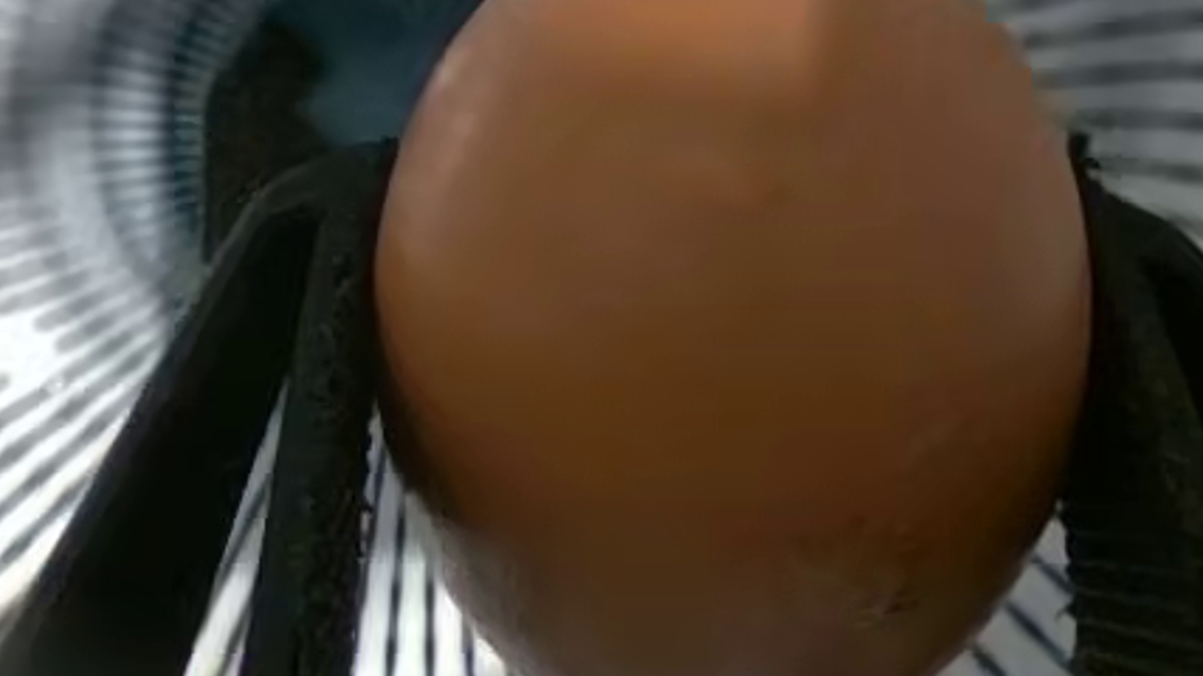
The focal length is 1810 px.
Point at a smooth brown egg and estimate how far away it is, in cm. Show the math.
Position in the image: (728, 268)
Opposite edges: (385, 351), (1085, 273)
Apparent size = √((1085 − 385)² + (351 − 273)²) = 704 px
Real size ≈ 4.2 cm
Distance = focal length × real size ÷ apparent size = 1810 × 4.2 ÷ 704 = 10.8 cm
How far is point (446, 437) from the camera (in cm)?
10.8
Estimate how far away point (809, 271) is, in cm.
9.9
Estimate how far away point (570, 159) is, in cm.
10.1
